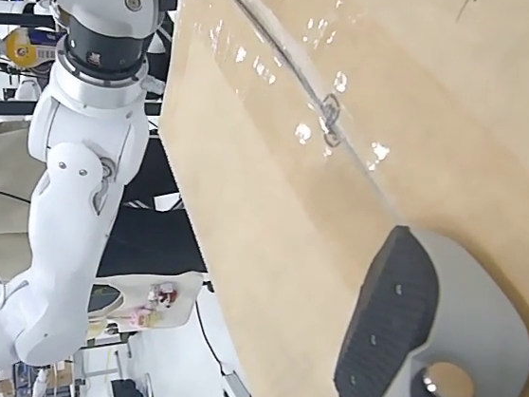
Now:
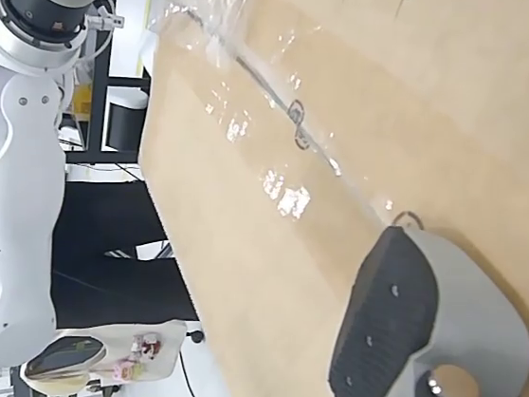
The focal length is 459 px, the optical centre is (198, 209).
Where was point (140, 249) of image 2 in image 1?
[158, 200]
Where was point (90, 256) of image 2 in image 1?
hidden
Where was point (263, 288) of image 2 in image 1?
[296, 294]
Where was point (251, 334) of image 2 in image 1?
[281, 336]
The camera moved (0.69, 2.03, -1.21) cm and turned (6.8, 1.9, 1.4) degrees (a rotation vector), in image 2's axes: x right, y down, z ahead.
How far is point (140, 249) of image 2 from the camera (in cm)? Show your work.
Match in image 1: (158, 200)
Lens distortion: small
With the camera's turn undone = (158, 200) rotated by (-6.8, -1.9, -1.4) degrees = (143, 256)
Disparity in y = 256 - 249 = 7 px, too small to triangulate
Depth by eye ≈ 122.0 cm
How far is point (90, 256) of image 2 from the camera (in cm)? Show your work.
Match in image 1: hidden, so can't triangulate
Depth by eye ≈ 109.8 cm
